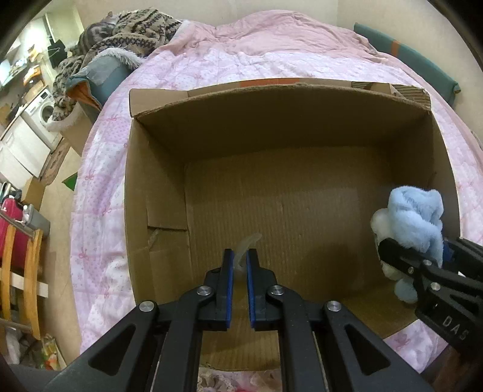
Q1. Where along the depth axis is pixel <266, 297>, counting from the camera?
A) 7.7 cm B) 15.3 cm C) 30.6 cm
A1. A

Q2. If I'm looking through this camera, how far away is the thin translucent scrap at <248, 242>?
A) 55.6 cm B) 18.8 cm C) 32.3 cm
A2. B

Q3. i need the depth for pixel <210, 217>
A) 20.2 cm B) 9.2 cm
A3. A

Q4. Hey, which is nearer the camera, pixel <293, 149> or the pink quilted bed at <271, 60>?
A) the pink quilted bed at <271, 60> B) pixel <293, 149>
A4. B

Q5. Compute the depth of the open cardboard box at <271, 88> in camera coordinates.
A) 10.5 cm B) 5.9 cm
A5. A

Q6. For this image, determine the depth of pixel <366, 302>.
A) 3.8 cm B) 14.8 cm C) 1.9 cm D) 7.5 cm
A6. B

Q7. how far is the open cardboard box at <271, 88> from the thin translucent scrap at <248, 242> in real life
A) 14.4 cm B) 27.8 cm
A7. A

